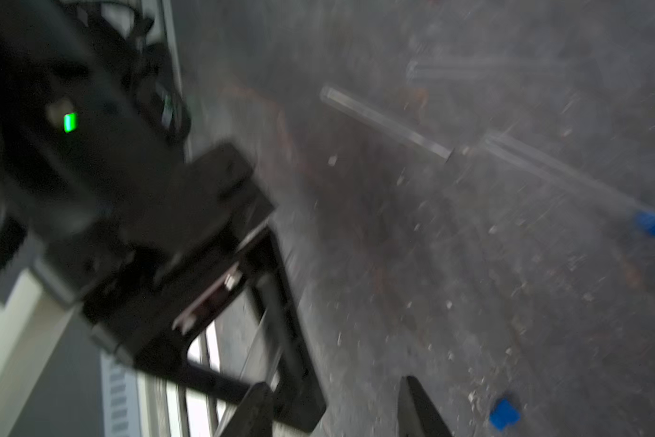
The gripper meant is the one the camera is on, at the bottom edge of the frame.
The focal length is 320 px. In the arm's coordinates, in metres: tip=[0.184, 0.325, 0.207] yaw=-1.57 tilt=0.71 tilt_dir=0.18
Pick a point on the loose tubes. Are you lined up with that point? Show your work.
Loose tubes: pixel (386, 122)
Where the gripper would land if it went straight down: (366, 340)
Error right in the image ≈ 0.025 m
Error up in the image ≈ 0.204 m
Image right, in the arm's axes = (cos(yaw), sin(yaw)) = (cos(-1.57), sin(-1.57)) = (0.001, -1.000)
Image up, in the arm's axes = (-sin(yaw), cos(yaw)) = (1.000, 0.001)
Move = error right · image right + error up · image up = 0.025 · (0.001, -1.000) + 0.204 · (1.000, 0.001) = (0.204, -0.025) m
New position = tip + move = (0.184, 0.325) + (0.204, -0.025) = (0.388, 0.300) m
Distance to move = √(0.204² + (-0.025)²) = 0.206 m
Lined up (within 0.02 m)? 0.206 ≥ 0.02, so no
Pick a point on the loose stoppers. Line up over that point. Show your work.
Loose stoppers: pixel (653, 224)
Where the gripper would land if it went straight down: (366, 340)
Error right in the image ≈ 0.246 m
Error up in the image ≈ 0.093 m
Image right, in the arm's axes = (cos(yaw), sin(yaw)) = (cos(-1.57), sin(-1.57)) = (0.001, -1.000)
Image up, in the arm's axes = (-sin(yaw), cos(yaw)) = (1.000, 0.001)
Move = error right · image right + error up · image up = 0.246 · (0.001, -1.000) + 0.093 · (1.000, 0.001) = (0.093, -0.246) m
New position = tip + move = (0.184, 0.325) + (0.093, -0.246) = (0.277, 0.079) m
Distance to move = √(0.093² + (-0.246)²) = 0.263 m
Lined up already (within 0.02 m)? 0.263 ≥ 0.02, so no
